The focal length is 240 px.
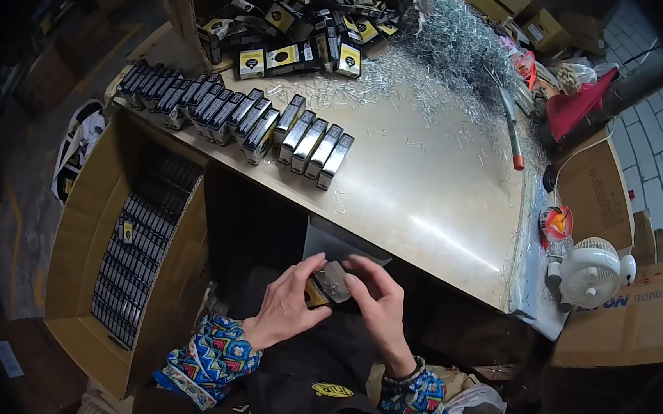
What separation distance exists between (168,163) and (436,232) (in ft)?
2.121

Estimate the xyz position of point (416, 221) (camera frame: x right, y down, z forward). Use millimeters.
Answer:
(142, 24, 383)

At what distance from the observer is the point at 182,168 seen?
0.528 meters

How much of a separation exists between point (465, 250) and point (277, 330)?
0.351 metres

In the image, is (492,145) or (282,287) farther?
(492,145)

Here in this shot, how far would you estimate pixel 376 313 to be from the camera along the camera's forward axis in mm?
273

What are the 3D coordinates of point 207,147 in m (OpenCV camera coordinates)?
(-0.200, -0.098, 0.343)

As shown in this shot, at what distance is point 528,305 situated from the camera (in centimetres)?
38.2

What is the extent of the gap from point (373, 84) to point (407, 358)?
49.1 cm

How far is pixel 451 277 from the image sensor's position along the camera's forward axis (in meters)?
0.371

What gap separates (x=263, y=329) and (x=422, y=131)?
44.5cm

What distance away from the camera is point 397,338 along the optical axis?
27.2 centimetres

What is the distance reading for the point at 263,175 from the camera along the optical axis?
1.151ft

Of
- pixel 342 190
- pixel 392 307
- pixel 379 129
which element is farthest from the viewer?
pixel 379 129

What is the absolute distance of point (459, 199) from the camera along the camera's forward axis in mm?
414

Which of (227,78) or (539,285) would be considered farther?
(539,285)

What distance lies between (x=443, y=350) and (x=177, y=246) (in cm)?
96.1

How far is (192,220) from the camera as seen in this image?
396 mm

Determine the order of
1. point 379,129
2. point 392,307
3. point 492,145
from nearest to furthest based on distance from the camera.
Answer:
1. point 392,307
2. point 379,129
3. point 492,145

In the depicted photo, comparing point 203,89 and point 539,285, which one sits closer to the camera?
point 203,89

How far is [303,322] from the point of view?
0.980ft

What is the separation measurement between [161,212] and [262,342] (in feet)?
1.608

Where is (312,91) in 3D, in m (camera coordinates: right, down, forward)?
(-0.035, -0.213, 0.405)
